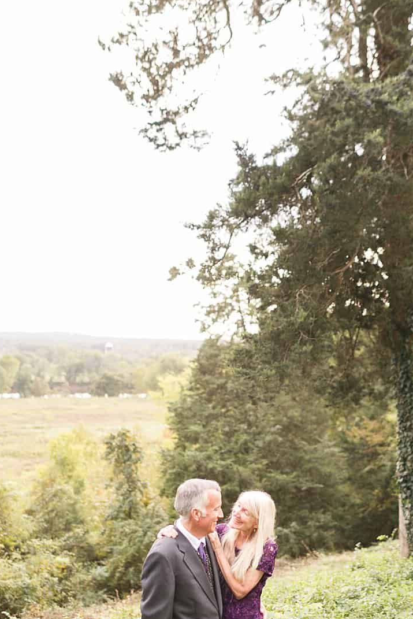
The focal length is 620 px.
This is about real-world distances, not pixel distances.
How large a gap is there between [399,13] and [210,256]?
4.16 m

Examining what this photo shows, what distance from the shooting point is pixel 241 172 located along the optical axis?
8499 millimetres

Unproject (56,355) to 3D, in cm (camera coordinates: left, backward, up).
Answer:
(530, -2190, -162)

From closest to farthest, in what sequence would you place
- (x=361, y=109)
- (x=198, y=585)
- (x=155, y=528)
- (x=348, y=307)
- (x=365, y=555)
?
(x=198, y=585), (x=361, y=109), (x=348, y=307), (x=365, y=555), (x=155, y=528)

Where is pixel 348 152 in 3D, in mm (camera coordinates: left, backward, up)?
(-1775, -7764, 1953)

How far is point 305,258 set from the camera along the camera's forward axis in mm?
8053

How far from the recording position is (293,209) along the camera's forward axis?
8429 mm

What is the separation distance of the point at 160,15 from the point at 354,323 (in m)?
5.24

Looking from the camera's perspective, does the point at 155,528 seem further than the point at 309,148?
Yes

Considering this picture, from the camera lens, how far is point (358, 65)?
9.16 m

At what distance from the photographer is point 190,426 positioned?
15700 millimetres

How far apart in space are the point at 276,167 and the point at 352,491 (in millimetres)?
11581

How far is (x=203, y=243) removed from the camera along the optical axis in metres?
8.82

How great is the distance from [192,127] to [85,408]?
555 inches

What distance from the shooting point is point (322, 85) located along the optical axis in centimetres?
763

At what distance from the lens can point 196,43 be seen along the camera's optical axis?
30.5ft

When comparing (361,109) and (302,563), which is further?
(302,563)

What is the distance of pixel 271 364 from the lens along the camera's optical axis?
8155 millimetres

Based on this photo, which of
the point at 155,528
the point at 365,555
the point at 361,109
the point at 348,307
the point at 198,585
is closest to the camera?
the point at 198,585

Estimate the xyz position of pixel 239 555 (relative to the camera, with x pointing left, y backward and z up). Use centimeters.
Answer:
(-18, -335, -136)

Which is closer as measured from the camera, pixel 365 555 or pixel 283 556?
pixel 365 555

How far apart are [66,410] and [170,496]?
23.6 ft

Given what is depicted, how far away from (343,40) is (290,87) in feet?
5.33
